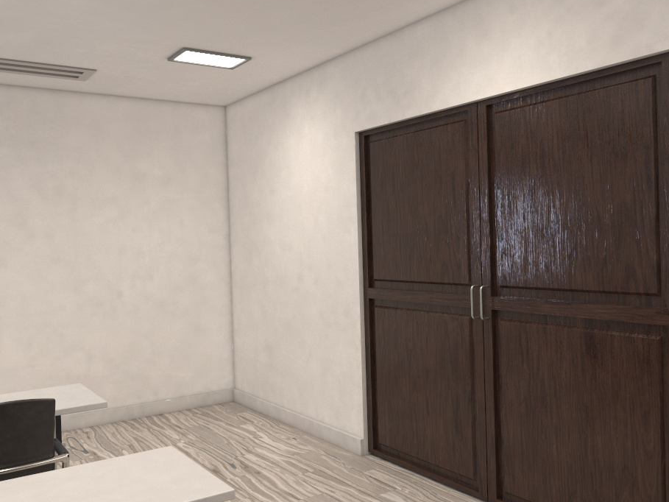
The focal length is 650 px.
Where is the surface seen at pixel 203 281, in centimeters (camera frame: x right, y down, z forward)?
(-127, 30, 636)

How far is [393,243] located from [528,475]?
170 centimetres

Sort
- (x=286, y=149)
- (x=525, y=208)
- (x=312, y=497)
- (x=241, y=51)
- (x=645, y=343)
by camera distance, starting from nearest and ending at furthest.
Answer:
(x=645, y=343) → (x=525, y=208) → (x=312, y=497) → (x=241, y=51) → (x=286, y=149)

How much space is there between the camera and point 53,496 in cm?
207

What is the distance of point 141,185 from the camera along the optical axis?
603 centimetres

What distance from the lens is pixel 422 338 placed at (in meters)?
4.24

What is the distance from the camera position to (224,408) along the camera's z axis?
6.21 meters

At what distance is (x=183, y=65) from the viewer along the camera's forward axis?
16.3 ft

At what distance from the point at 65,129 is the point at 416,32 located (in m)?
3.26

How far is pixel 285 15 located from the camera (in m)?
3.94

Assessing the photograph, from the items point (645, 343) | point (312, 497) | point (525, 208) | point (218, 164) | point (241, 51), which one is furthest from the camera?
point (218, 164)

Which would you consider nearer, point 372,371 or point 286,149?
point 372,371

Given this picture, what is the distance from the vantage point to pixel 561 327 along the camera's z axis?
3354mm

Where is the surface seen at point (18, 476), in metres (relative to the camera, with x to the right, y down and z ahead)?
(-1.36, 0.97, 2.82)

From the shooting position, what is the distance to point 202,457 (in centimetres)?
481

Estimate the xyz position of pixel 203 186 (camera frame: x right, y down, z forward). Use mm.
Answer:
(-1274, -627, 6363)

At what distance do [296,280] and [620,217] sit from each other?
2.94 meters

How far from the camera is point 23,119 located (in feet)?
18.0

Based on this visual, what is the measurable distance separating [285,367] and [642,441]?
10.6 ft

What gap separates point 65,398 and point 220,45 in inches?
98.8

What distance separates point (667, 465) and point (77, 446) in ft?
13.9

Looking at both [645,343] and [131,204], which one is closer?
[645,343]

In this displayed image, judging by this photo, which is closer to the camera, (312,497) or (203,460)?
(312,497)
